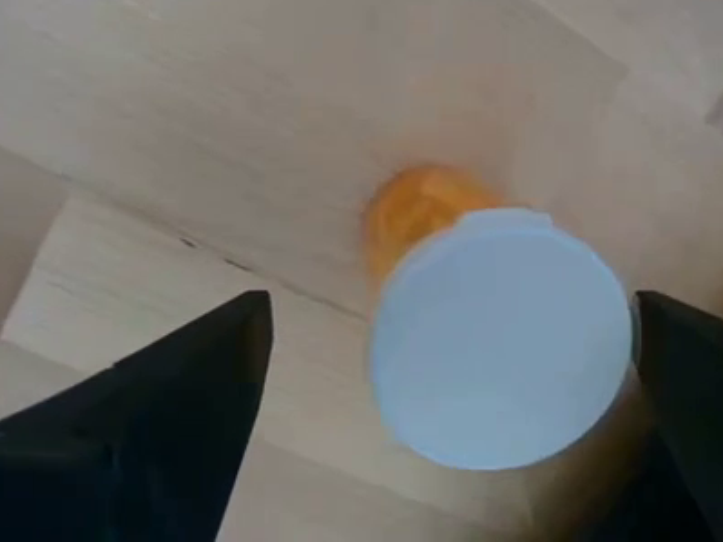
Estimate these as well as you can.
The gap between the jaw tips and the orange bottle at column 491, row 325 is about 14 millimetres.
